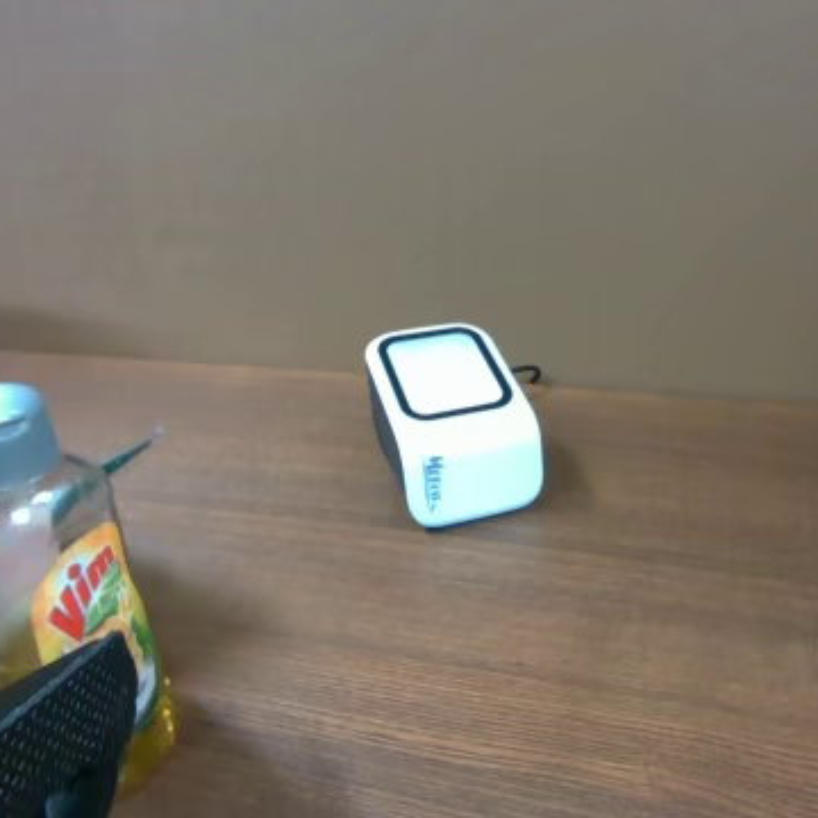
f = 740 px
Along the camera's left-right direction, which way would the bottle near (51,591) have to move to get farther from the white box-shaped scanner: left or right?
[a] right
[b] left
Answer: b
If the bottle near (51,591) were shoved to the right across the picture, would it head toward the middle or the edge?
[a] the middle
[b] the edge
Answer: a
In a depth map from this camera where larger values mean farther, would the bottle near (51,591) have a larger value than the white box-shaped scanner?
[a] yes
[b] no
Answer: b
